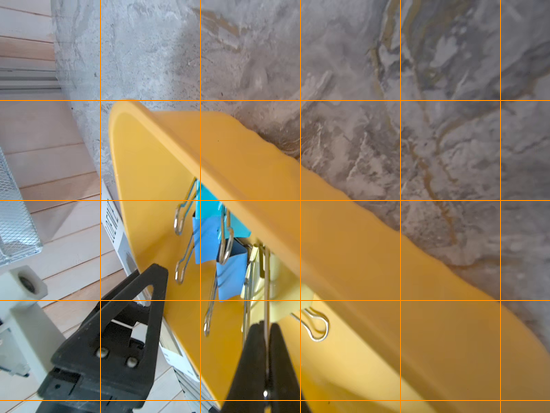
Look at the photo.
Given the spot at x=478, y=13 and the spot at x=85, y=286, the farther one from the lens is the spot at x=85, y=286.
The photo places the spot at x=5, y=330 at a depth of 0.172 m.
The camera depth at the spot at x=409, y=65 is 0.086 m.
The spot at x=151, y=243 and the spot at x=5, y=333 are 0.122 m apart.
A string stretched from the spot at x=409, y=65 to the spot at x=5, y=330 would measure 0.306 m.
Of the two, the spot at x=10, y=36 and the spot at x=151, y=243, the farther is the spot at x=10, y=36.
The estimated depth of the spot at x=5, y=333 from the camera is 0.173 m.
